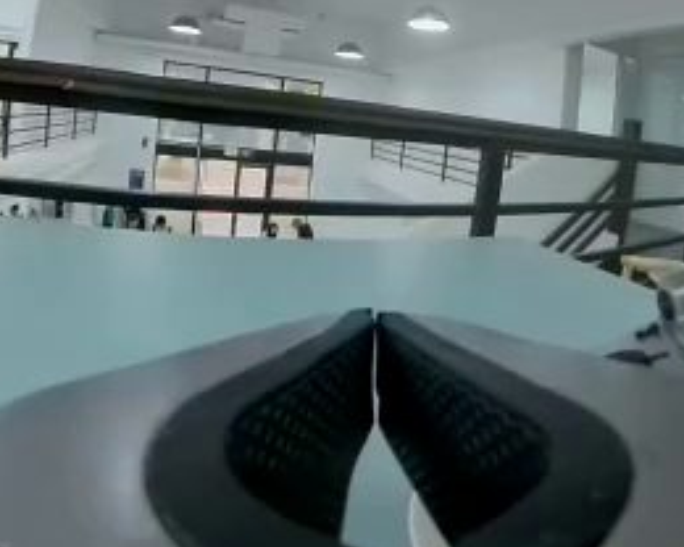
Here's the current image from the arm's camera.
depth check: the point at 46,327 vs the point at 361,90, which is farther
The point at 361,90, it's more distant.
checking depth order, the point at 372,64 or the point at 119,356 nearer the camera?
The point at 119,356 is nearer the lens.
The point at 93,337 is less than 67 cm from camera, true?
Yes
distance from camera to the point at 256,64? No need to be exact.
Roughly 559 cm.
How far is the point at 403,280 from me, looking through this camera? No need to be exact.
The camera is 63 cm from the point at 403,280.
